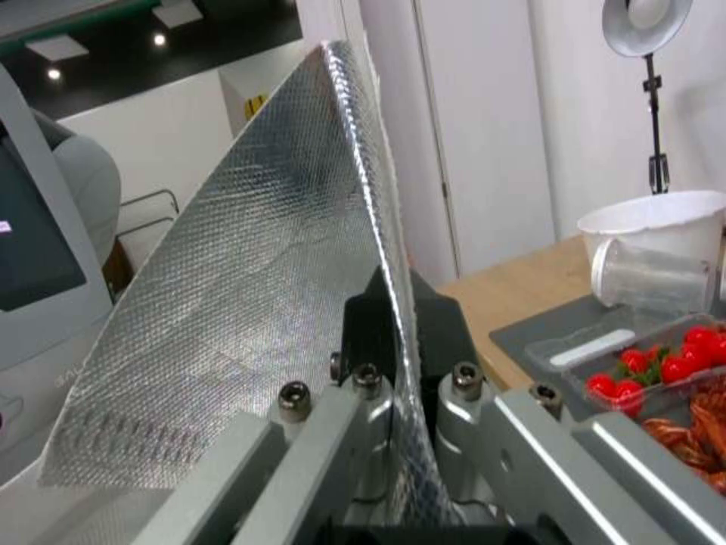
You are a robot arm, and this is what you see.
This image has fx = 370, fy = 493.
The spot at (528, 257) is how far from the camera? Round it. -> Around 0.97 m.
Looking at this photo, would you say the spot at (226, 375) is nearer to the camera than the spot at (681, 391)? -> yes
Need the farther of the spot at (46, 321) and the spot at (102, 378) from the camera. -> The spot at (46, 321) is further away.
